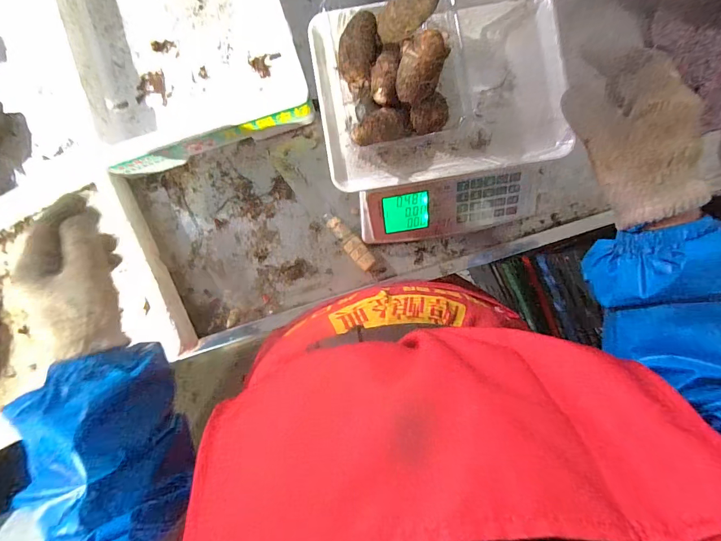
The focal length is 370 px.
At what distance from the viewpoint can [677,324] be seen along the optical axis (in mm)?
273

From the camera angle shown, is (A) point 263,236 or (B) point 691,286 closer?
(B) point 691,286

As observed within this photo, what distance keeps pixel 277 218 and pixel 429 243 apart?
0.715 ft

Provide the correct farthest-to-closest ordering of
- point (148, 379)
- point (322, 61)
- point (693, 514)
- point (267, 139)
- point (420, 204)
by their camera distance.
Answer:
1. point (267, 139)
2. point (420, 204)
3. point (322, 61)
4. point (148, 379)
5. point (693, 514)

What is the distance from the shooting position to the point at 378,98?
1.290ft

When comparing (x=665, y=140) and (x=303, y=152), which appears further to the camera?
(x=303, y=152)

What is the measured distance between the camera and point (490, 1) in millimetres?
416

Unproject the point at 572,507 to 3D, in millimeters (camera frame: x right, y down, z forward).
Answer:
(84, 94, 153)

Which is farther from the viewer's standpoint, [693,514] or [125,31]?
[125,31]

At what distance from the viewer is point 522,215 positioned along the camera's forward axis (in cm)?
48.9

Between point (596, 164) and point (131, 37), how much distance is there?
581mm

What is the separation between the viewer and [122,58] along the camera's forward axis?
0.487m

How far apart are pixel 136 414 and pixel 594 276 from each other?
41.1cm

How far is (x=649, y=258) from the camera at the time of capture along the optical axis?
28.0 cm

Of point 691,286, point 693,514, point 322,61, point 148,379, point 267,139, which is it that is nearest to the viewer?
point 693,514

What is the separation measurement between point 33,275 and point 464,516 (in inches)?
14.49

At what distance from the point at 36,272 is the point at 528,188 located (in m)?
0.520

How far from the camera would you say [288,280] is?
52.4 centimetres

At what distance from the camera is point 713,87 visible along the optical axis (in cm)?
47.6

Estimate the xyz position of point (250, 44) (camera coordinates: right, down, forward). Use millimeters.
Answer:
(-148, -305, 486)

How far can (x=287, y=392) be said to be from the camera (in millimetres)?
252

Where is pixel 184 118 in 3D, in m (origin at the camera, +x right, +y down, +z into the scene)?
(-0.241, -0.209, 0.495)

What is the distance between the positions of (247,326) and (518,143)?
16.20 inches
